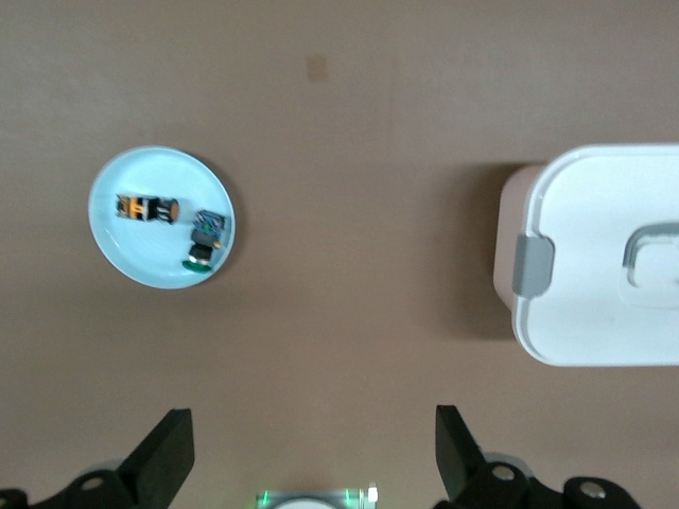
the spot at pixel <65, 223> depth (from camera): 21.6in.
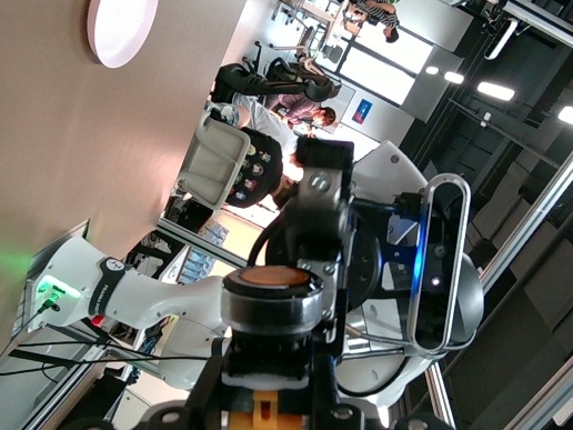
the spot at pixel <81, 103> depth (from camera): 29.2in.
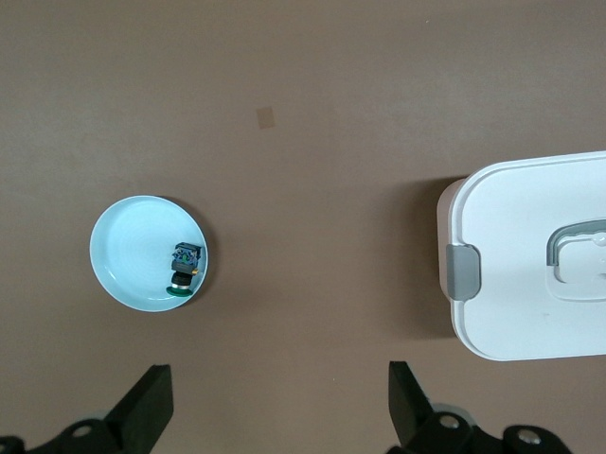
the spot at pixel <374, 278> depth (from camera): 22.7in.
